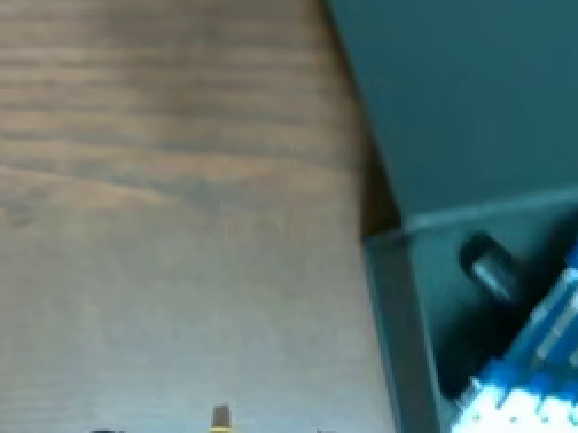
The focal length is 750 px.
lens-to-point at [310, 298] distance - 32.1 centimetres
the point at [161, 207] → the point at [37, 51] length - 8.9 centimetres
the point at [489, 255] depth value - 31.6 centimetres
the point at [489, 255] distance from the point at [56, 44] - 20.7 centimetres
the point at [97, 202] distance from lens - 31.8 centimetres
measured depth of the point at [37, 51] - 32.1 centimetres
